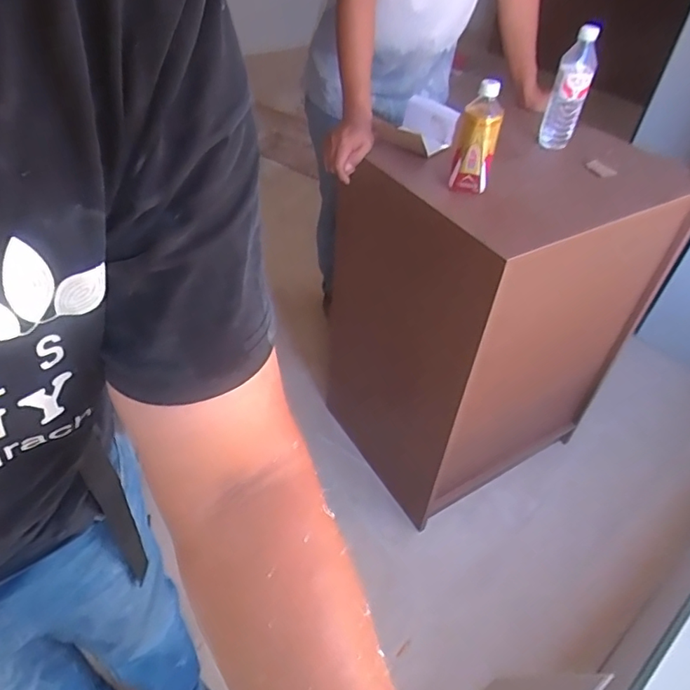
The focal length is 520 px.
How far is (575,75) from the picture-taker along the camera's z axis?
3.491 feet

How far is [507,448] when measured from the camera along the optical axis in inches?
71.13

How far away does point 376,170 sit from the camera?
3.784 ft

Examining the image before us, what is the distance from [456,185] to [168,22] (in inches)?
33.22

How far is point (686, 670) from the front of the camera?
1092mm

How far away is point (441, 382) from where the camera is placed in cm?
117.7

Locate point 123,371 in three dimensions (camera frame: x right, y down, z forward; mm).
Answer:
(-113, 14, 267)

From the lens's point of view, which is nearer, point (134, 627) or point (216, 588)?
point (216, 588)

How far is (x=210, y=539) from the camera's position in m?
0.294

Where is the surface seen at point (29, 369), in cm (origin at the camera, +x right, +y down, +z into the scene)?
(-15.3, 1.2, 25.5)

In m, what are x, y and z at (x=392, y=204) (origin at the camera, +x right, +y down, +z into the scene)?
(0.103, -0.306, 1.140)

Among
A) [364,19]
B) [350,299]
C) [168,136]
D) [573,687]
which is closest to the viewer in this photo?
[168,136]

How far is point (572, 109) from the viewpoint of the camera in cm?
113.2

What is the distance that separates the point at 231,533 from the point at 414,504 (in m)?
1.245

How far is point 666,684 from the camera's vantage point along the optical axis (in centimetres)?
109.9

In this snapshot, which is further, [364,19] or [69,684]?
[364,19]

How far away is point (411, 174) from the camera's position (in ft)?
3.570

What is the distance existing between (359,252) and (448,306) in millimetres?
324

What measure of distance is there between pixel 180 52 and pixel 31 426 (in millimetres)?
205

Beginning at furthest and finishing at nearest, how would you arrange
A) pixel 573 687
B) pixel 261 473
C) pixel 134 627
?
pixel 573 687
pixel 134 627
pixel 261 473

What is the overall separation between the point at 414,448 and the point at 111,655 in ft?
2.775

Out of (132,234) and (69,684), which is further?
(69,684)

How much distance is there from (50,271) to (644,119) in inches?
96.33
